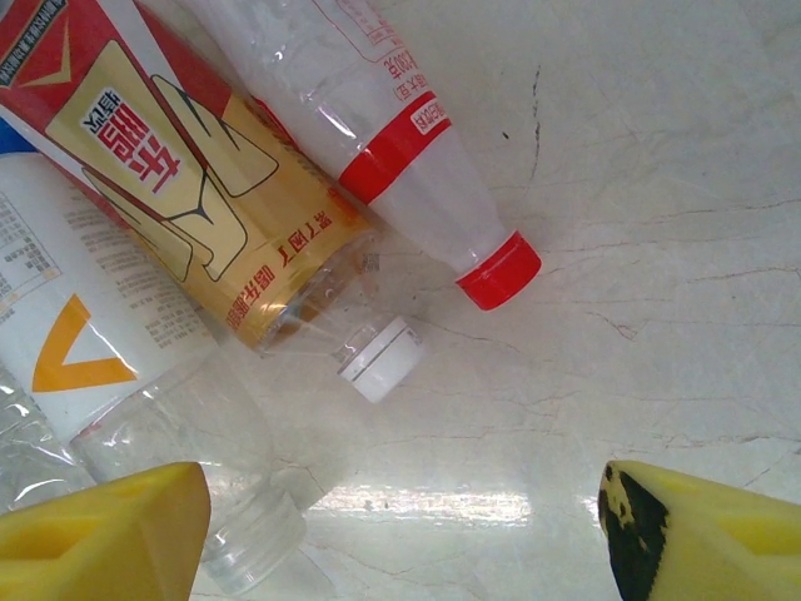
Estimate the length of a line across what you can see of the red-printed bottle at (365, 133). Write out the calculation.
True size ≈ 4.6 cm
Opposite edges: (322, 167), (428, 86)
Size in the image = √((428 − 322)² + (167 − 86)²) = 133 px
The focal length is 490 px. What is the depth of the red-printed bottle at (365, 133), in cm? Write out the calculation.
Distance = focal length × true size / size in the image = 490 × 4.6 / 133 = 16.9 cm
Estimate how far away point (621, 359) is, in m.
0.199
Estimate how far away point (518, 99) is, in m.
0.198
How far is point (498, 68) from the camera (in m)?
0.199
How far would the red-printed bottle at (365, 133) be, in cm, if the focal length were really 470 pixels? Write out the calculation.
Distance = focal length × true size / size in the image = 470 × 4.6 / 133 = 16.3 cm
